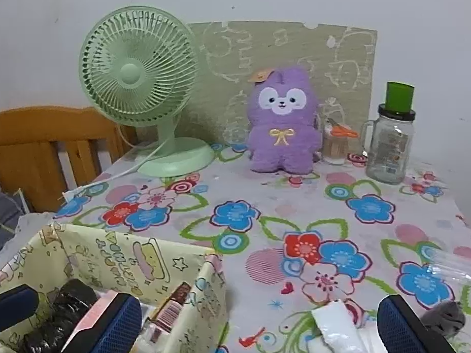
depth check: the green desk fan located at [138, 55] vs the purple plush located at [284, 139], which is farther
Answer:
The purple plush.
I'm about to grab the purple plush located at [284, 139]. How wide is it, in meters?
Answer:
Approximately 0.123 m.
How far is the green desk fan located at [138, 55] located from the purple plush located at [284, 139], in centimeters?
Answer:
Approximately 29.6 cm.
